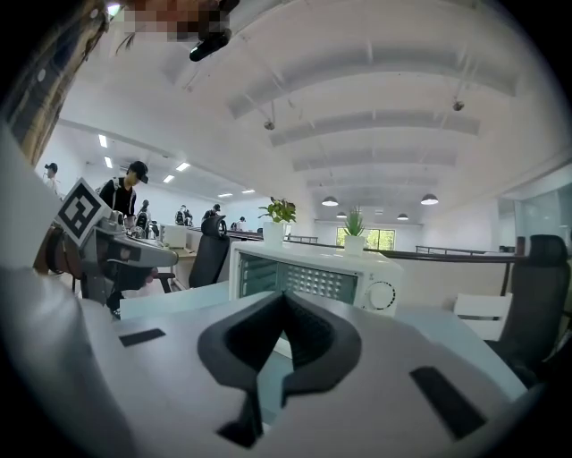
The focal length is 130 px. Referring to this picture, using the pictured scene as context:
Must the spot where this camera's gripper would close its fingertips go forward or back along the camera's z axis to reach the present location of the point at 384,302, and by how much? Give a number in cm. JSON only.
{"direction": "forward", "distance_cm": 7.7}

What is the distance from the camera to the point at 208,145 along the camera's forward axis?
2.257 meters

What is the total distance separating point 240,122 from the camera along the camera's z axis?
8.543 ft

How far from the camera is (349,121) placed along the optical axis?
8.096 feet

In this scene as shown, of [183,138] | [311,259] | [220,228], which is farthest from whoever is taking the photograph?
[183,138]

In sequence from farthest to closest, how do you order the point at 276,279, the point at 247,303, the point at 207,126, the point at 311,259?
the point at 207,126 > the point at 276,279 > the point at 311,259 > the point at 247,303

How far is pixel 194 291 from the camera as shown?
0.516 metres

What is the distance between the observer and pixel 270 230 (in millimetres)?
414

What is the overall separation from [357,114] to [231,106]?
8.919 ft

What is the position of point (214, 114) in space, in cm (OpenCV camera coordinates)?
(-152.2, -232.5, 213.0)

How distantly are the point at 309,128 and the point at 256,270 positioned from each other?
3.556 meters

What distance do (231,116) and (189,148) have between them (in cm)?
130.3

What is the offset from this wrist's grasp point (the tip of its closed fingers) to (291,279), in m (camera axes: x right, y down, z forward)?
(0.027, 0.171, 0.436)

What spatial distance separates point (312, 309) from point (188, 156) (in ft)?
9.672

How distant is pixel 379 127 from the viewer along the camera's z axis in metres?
2.281

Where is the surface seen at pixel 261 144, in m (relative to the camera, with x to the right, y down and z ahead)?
(-0.709, -2.270, 3.372)

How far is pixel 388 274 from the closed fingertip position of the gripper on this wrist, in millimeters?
203

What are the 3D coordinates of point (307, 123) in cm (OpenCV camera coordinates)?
(47.3, -242.2, 272.3)

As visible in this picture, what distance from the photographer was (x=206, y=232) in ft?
3.124

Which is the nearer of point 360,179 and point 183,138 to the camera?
point 183,138

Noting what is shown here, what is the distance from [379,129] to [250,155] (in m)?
3.225

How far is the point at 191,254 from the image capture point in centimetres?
119.8

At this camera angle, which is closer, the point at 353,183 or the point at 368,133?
the point at 368,133

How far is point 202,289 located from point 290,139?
12.432 feet

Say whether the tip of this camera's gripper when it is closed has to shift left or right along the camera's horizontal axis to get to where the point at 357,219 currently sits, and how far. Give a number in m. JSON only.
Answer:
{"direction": "right", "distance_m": 0.186}

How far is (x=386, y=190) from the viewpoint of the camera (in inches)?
167.93

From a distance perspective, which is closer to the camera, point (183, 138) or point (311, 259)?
point (311, 259)
